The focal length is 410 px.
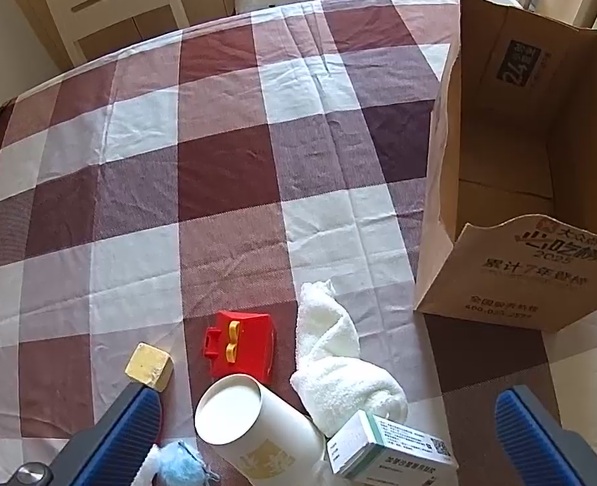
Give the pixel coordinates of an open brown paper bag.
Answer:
(541, 205)

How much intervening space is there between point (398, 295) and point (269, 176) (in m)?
0.161

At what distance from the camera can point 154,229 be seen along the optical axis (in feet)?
1.212

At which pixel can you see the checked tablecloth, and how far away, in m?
(175,179), 0.387 m

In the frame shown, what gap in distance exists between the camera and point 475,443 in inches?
11.19

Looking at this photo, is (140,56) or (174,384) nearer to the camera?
(174,384)

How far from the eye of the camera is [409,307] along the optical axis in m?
0.332

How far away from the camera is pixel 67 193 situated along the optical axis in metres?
0.398

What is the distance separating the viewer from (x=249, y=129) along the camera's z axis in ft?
1.310

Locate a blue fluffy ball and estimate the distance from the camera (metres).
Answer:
[182,473], 0.278 metres

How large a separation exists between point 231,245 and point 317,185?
0.310 feet

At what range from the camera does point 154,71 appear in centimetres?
45.4

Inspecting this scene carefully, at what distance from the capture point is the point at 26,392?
319 millimetres

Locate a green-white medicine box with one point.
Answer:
(388, 455)

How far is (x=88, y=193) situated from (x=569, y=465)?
1.463 feet

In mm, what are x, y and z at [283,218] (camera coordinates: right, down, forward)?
(-14, -22, 364)

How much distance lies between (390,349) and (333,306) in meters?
0.063

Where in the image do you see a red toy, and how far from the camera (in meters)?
(238, 345), 0.304 meters

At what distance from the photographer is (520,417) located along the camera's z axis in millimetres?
88

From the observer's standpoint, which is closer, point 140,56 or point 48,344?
point 48,344

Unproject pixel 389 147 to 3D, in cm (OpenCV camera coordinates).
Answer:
(8.6, -9.2, 38.0)

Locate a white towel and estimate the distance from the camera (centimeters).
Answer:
(335,359), 29.0 centimeters
